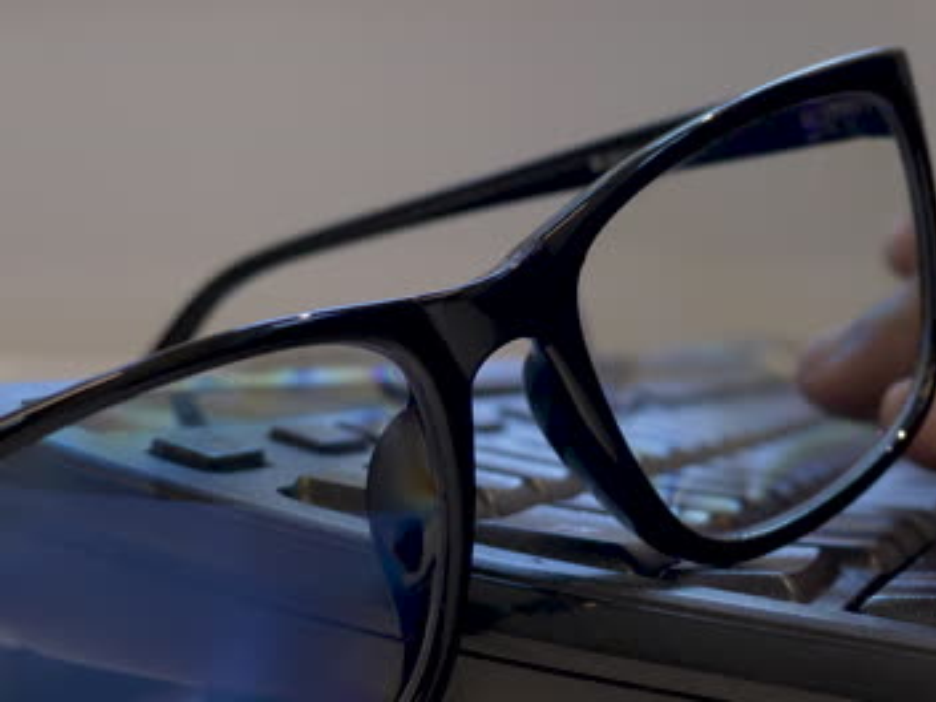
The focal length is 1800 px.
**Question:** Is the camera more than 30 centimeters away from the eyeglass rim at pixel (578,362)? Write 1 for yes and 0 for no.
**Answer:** 0

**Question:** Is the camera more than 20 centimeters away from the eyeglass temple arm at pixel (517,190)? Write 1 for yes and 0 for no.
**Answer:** 1

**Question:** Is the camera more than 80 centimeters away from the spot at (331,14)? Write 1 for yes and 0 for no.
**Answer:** 0

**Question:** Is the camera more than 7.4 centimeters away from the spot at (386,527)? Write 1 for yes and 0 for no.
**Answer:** 1

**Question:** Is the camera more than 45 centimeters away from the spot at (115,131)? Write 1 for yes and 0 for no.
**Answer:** 0

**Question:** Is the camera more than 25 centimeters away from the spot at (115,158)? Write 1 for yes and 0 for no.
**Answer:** 1

